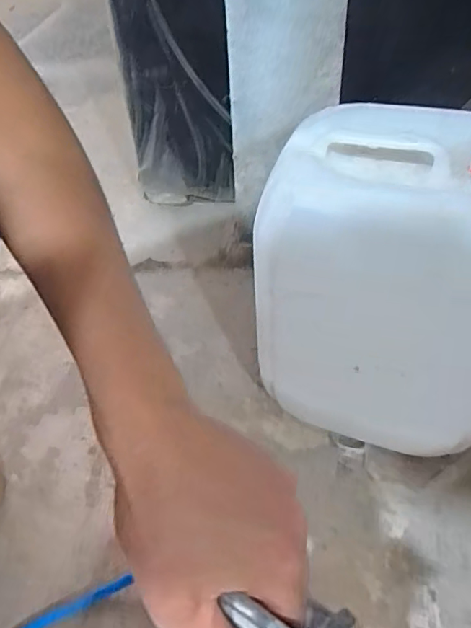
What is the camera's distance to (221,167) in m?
0.824

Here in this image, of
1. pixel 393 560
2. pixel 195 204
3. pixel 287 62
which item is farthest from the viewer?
pixel 195 204

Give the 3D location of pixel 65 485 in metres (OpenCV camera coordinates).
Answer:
(-0.182, 0.179, 0.566)

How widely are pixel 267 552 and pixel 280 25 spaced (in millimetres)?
515

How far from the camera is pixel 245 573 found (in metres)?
0.246

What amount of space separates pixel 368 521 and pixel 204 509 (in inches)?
12.81

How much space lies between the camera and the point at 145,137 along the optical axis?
80.1cm

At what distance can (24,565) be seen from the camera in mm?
509

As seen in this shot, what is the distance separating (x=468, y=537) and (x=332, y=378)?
184 mm

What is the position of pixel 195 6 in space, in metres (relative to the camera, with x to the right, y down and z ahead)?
(-0.061, -0.467, 0.737)

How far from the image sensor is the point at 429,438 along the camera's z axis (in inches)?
20.61

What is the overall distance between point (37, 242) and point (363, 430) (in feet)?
1.315

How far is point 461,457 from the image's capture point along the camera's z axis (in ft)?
1.844

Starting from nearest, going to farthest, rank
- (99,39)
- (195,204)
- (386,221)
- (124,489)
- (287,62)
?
(124,489) → (386,221) → (287,62) → (195,204) → (99,39)

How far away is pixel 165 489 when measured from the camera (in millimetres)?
252

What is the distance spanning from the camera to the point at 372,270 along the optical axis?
0.400 m

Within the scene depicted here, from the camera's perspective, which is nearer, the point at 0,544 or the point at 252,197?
the point at 0,544

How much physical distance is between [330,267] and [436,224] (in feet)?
0.271

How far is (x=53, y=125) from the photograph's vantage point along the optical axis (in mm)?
273

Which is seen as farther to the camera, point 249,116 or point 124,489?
point 249,116

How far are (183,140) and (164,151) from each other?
0.130 feet

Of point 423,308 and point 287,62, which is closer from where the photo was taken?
point 423,308

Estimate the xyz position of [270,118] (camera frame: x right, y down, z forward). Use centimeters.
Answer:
(4.2, -23.9, 61.4)
